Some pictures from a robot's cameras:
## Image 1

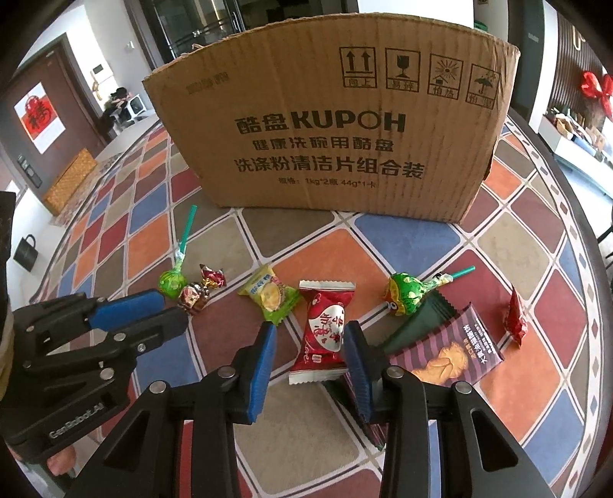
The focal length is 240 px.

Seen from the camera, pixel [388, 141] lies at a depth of 11.8cm.
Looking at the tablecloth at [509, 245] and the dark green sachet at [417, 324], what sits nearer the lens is the dark green sachet.
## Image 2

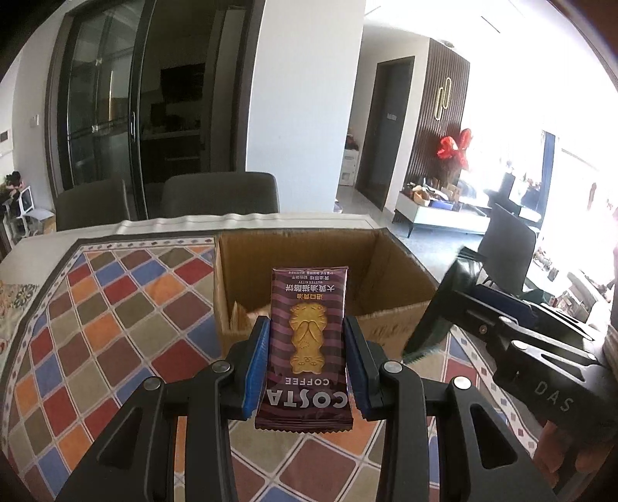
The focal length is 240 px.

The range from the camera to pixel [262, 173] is 69.4cm.
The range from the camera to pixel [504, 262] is 101.7cm.
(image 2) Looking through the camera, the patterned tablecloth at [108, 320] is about 29.7cm away.
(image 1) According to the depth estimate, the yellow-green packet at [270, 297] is 14.7cm from the camera.
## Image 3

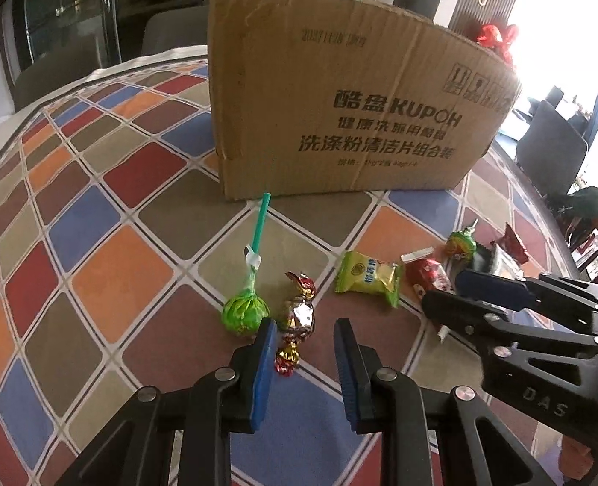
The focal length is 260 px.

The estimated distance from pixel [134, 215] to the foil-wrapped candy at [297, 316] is 15.0cm.
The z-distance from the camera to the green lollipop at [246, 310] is 12.7cm.
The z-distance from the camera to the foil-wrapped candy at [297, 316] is 13.1cm.
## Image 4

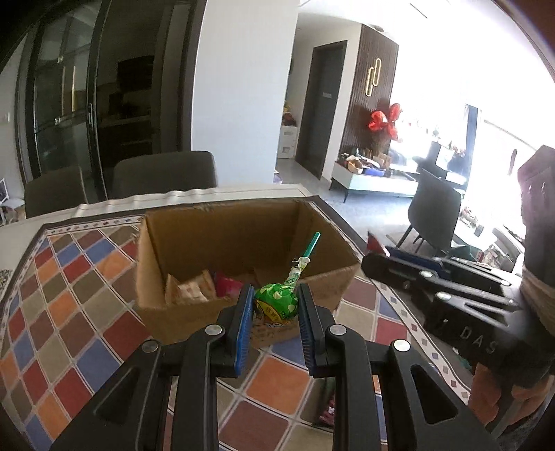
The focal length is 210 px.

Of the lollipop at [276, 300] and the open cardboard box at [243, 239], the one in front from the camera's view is the lollipop.
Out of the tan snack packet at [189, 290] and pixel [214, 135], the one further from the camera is pixel [214, 135].
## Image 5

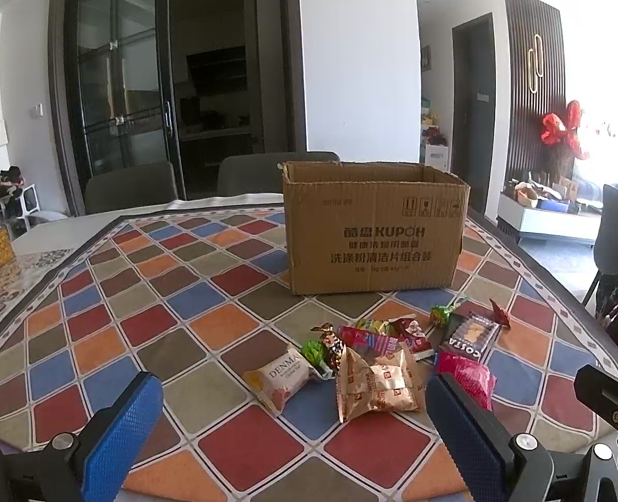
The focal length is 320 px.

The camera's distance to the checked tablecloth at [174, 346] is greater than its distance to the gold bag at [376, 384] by 9.3cm.
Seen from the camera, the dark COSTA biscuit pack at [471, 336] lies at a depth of 30.3cm.
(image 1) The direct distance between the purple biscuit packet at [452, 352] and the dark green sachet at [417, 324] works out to 2.8cm.
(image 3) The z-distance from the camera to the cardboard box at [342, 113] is 14.0cm.
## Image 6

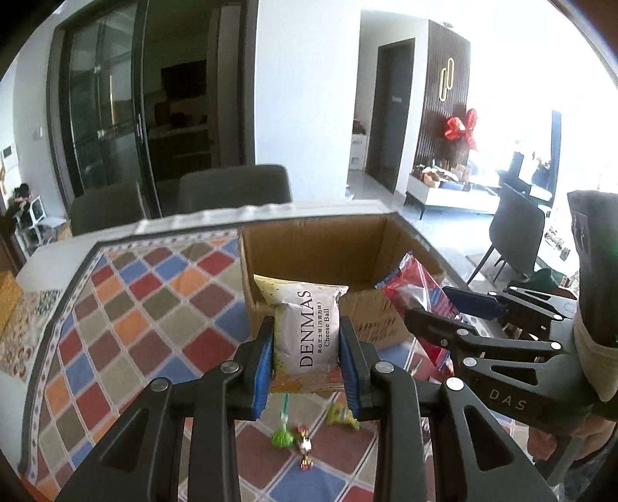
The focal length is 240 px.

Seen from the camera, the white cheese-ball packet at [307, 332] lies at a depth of 9.9cm.
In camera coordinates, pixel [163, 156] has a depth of 266.4cm.
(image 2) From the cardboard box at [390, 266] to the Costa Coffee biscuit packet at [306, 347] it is 24.4cm.
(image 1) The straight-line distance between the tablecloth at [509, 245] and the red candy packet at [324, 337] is 17.3cm.
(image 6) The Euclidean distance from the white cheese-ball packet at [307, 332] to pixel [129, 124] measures 349.2cm.
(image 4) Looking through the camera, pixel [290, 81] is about 318.1cm away.
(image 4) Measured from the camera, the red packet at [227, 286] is 30.4cm away.
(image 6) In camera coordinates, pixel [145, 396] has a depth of 5.2cm.
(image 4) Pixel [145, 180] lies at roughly 58.8cm from the camera.
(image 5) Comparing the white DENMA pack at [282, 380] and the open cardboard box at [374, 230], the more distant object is the open cardboard box.
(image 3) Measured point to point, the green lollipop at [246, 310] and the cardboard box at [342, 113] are 12.2cm apart.
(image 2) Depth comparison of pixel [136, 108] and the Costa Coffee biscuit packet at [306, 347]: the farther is pixel [136, 108].
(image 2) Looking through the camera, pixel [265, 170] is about 132.1cm away.
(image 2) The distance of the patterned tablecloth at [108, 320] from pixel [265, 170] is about 121.9cm.
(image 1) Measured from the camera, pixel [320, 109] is 11.0cm away.
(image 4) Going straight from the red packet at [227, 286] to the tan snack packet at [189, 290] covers 5.8cm.
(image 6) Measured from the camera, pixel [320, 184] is 152.8cm away.
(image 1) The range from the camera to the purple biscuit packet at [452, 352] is 10.6cm.
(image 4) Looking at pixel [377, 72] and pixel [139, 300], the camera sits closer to pixel [139, 300].
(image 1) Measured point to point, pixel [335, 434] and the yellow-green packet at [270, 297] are 9.5cm apart.
